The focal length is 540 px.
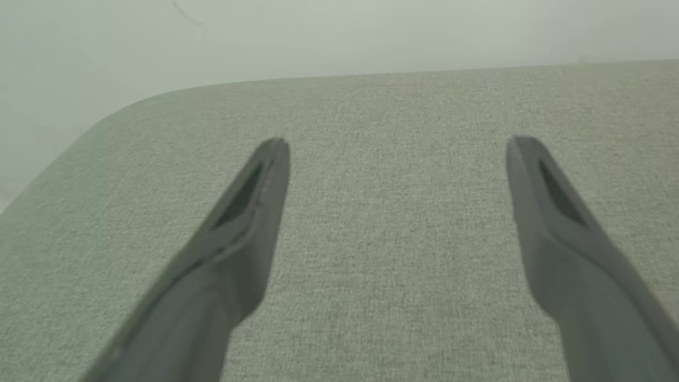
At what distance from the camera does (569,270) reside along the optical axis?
0.079 m

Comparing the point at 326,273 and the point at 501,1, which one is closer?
the point at 326,273

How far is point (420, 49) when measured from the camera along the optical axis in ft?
1.983

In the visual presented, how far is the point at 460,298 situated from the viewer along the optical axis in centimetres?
25.2

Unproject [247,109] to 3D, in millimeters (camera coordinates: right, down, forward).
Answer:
(-75, -69, 448)

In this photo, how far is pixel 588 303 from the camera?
0.074m

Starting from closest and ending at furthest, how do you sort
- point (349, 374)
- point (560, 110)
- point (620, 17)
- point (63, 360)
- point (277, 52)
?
point (349, 374)
point (63, 360)
point (560, 110)
point (620, 17)
point (277, 52)

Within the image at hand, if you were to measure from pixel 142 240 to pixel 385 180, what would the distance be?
14.9 cm

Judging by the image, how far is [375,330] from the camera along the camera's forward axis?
24.8cm

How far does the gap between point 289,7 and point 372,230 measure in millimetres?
389

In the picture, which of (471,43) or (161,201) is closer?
(161,201)

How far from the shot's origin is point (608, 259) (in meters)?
0.076

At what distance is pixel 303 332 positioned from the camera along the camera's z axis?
255mm

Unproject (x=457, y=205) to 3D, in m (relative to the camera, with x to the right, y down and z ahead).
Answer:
(0.066, 0.008, 0.297)

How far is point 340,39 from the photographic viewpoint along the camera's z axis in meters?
0.612

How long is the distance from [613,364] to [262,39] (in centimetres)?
60.9

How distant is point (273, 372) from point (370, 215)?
0.100 meters

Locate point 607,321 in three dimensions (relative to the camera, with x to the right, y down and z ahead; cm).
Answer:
(3.6, 1.8, 7.0)

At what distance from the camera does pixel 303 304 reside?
0.267 m

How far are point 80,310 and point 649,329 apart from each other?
0.294m

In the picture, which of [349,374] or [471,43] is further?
[471,43]

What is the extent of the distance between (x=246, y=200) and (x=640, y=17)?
1.968ft

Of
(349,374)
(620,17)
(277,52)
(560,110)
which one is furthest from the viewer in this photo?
(277,52)
